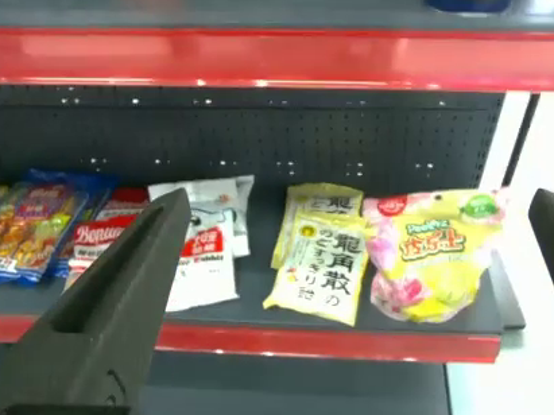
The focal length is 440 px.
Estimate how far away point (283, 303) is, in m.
0.631
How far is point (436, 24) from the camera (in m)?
0.307
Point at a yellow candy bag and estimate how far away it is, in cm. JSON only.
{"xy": [320, 274], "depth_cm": 65.8}
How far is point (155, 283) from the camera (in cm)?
10.1
